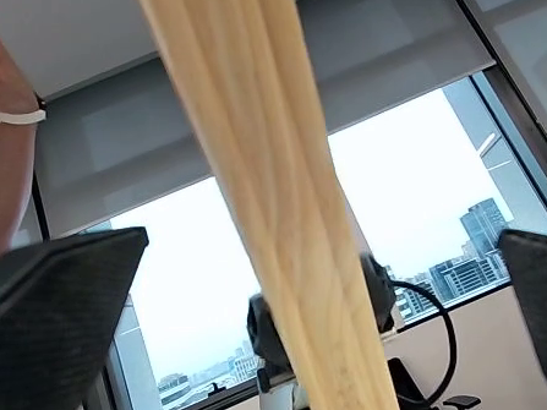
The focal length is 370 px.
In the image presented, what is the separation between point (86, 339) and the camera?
2.60 inches

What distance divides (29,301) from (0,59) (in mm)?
442

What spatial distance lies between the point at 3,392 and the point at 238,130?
0.276 feet

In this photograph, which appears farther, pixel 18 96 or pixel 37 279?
pixel 18 96

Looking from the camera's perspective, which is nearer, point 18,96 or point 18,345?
point 18,345

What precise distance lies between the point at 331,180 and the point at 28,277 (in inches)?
3.53

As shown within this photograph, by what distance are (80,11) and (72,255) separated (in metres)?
2.046

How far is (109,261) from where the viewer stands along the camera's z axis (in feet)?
0.245

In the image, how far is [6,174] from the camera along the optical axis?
0.521 meters

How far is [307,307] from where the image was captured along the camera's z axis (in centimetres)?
14.5

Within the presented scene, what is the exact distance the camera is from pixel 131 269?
0.270 ft

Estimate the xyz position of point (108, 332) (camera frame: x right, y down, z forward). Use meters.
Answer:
(-0.031, 0.024, 0.073)

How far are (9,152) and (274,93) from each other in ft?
1.689

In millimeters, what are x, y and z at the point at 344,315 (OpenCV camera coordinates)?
(29, 45, 148)

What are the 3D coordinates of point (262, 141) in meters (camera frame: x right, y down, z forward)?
(-0.003, -0.020, 0.118)

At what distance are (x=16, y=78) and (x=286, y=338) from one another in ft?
1.443

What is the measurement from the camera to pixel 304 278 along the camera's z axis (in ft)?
0.456

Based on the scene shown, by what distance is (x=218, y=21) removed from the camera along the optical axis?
0.366ft

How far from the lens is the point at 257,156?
12.0 cm

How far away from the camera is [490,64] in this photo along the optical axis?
197.7 cm
